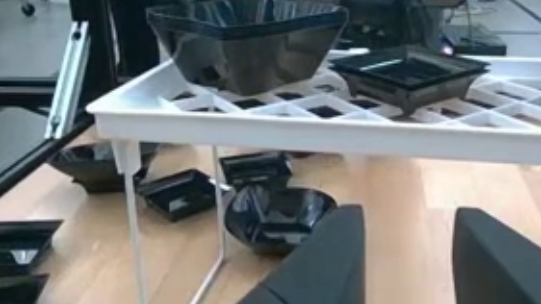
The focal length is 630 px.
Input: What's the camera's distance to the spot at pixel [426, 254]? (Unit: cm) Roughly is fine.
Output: Approx. 44 cm
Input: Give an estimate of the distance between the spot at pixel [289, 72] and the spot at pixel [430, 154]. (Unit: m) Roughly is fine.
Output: Approx. 0.10 m
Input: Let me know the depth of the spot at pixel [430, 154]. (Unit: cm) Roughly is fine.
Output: Approx. 27 cm
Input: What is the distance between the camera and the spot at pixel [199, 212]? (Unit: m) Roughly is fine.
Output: Approx. 0.53 m
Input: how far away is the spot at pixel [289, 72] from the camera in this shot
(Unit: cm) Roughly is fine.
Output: Approx. 33 cm
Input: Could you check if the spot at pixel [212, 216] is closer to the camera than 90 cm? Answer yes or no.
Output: Yes
